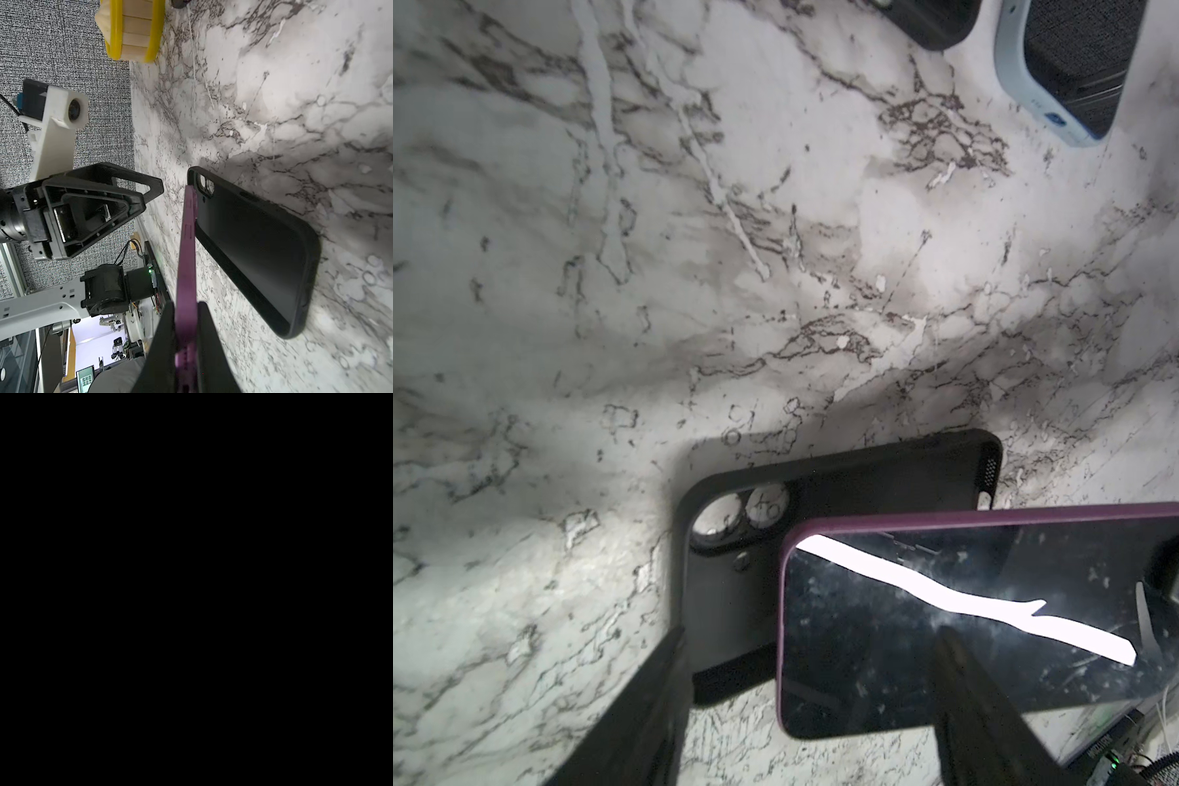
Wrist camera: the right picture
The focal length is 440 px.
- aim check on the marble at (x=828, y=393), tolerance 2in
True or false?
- True
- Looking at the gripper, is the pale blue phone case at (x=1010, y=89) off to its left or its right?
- Right
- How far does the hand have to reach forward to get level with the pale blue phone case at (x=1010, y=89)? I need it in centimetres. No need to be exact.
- Roughly 13cm
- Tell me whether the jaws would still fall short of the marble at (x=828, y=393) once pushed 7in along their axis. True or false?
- False
